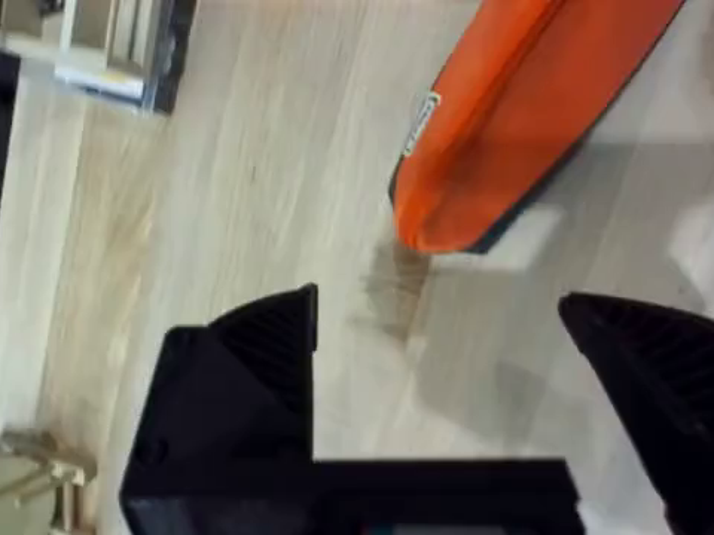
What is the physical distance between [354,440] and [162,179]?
0.257m

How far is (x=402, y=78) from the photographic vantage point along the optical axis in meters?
0.365

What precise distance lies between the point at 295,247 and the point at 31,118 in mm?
292

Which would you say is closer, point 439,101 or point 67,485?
point 439,101

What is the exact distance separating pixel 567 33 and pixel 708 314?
177mm

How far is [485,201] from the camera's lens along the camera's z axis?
0.312 m

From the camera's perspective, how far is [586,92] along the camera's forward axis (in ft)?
0.962

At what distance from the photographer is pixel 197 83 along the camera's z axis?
41.6 centimetres

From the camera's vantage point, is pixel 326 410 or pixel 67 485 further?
pixel 67 485

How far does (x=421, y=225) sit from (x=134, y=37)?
9.84 inches

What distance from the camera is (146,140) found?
0.437m

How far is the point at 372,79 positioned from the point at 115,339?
0.310m

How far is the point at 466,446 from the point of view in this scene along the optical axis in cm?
37.1

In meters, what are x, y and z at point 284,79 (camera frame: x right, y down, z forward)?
(-0.053, -0.137, 0.392)

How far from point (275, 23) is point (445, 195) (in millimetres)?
196

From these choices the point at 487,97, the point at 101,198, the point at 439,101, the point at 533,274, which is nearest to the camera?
the point at 487,97

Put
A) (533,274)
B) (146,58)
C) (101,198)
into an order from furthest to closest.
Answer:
(101,198) → (146,58) → (533,274)

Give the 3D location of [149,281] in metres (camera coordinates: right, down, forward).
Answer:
(-0.176, 0.012, 0.448)

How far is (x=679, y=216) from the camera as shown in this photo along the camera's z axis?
0.322 meters

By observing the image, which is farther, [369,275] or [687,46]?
[369,275]

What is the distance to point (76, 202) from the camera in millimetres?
469

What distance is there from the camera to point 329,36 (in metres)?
0.378

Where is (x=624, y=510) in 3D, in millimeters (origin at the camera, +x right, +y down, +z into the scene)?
(162, 149, 342)
